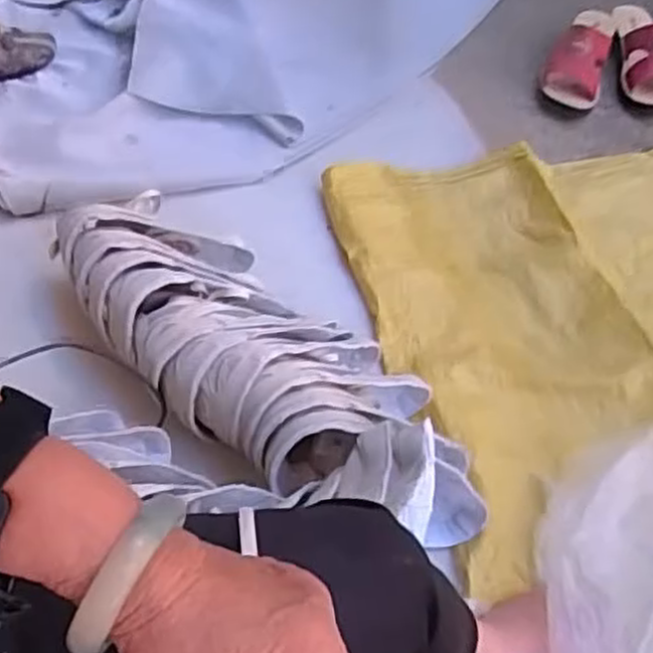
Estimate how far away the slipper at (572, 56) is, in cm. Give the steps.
Edge pixels: (592, 10), (565, 111)
True span across the line of sight ≈ 15.9 cm
Span in the image = √((592 − 565)² + (111 − 10)²) = 105 px
Focal length ≈ 790 px
Distance from the camera = focal length × true span ÷ span in the image = 790 × 15.9 ÷ 105 = 119.6 cm
